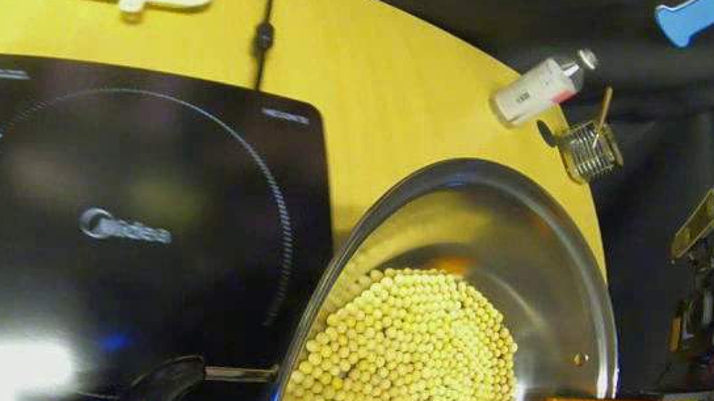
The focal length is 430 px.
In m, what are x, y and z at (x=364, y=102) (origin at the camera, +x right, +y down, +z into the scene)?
(0.013, -0.112, 0.425)

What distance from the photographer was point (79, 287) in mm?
173

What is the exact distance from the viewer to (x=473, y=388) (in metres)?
0.227

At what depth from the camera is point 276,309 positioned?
234mm

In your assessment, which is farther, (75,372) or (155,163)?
(155,163)

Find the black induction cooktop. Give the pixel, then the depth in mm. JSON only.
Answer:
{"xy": [117, 224], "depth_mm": 197}

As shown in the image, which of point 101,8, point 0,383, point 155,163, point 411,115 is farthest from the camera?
point 411,115

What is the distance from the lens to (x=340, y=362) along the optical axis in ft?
0.603

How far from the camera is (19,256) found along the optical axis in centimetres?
15.9

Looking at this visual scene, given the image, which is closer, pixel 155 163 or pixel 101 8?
pixel 155 163

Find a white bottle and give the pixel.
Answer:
(541, 89)

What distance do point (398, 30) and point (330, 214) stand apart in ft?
1.236

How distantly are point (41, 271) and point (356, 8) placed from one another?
1.654 feet

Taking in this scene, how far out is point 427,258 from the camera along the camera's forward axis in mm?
231

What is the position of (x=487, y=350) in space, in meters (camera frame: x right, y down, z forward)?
(0.090, 0.099, 0.243)

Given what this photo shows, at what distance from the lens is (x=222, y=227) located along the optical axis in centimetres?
23.4

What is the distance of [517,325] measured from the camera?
0.260 metres

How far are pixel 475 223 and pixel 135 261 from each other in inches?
7.26

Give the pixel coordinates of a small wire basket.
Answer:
(589, 150)

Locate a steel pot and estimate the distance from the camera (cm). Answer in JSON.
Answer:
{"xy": [524, 288], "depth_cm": 25.4}

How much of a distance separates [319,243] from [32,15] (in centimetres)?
33.5
